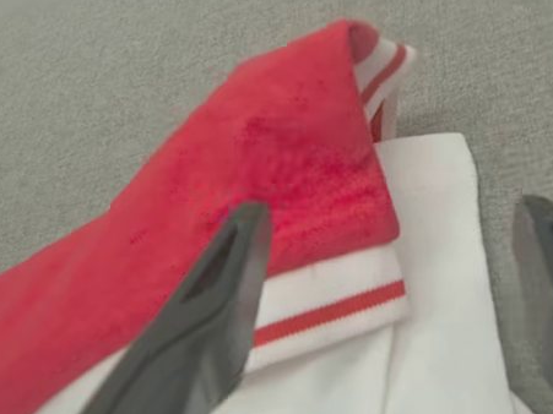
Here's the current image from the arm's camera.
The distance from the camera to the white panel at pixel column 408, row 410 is 5.2 in.
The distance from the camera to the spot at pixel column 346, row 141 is 5.2 in.
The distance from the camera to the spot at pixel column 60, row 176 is 10.8 in.
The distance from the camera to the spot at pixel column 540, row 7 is 6.5 in.
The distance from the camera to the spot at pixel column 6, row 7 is 18.2 in.
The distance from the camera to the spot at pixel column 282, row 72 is 5.4 in.
